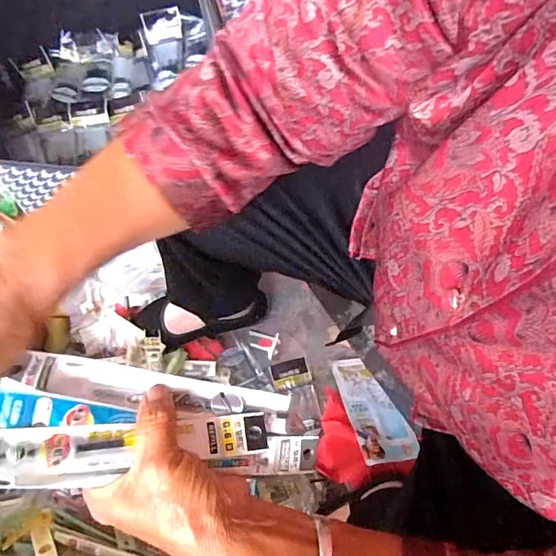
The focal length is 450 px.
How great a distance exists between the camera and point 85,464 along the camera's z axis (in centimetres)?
22.7

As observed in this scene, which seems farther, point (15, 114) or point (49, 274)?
point (15, 114)

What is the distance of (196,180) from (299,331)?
0.508 meters

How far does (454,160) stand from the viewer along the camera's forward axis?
20.5 cm

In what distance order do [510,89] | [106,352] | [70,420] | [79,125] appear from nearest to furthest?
[510,89]
[70,420]
[106,352]
[79,125]

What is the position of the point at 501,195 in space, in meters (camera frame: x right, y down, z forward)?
(0.093, -0.031, 0.199)

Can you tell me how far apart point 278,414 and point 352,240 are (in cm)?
16.5

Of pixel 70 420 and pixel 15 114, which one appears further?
pixel 15 114

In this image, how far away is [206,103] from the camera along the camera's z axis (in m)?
0.281

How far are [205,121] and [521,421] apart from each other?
23.3cm

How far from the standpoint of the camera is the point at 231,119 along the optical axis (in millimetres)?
284

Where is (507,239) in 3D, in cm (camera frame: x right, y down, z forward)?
(9.5, -1.4, 19.5)

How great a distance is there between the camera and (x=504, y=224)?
200 mm

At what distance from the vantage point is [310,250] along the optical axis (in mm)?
411

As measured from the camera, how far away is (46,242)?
261 millimetres

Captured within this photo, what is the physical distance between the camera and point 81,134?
31.99 inches

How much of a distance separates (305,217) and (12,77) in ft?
2.335

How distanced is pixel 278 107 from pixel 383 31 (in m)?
0.072

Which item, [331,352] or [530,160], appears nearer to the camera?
[530,160]

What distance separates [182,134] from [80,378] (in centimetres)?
15.3

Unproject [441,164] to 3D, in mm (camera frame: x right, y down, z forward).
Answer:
(71, -46, 210)

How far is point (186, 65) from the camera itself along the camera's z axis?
86.6 centimetres

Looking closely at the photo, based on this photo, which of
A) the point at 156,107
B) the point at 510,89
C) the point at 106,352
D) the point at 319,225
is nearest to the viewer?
the point at 510,89
